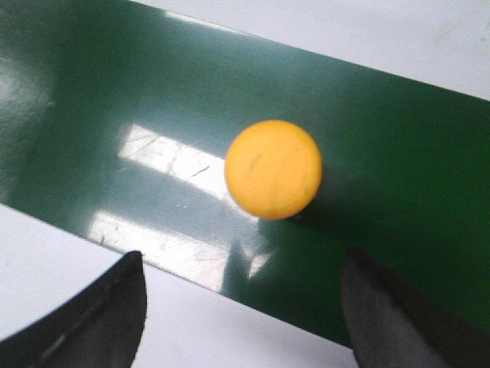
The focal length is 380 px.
- What depth would a depth sensor at the camera report for the yellow button located at (272, 168) (meters)?
- 0.149 m.
- Find the true width of the yellow button located at (272, 168). Give it in meters.
- 0.039 m.
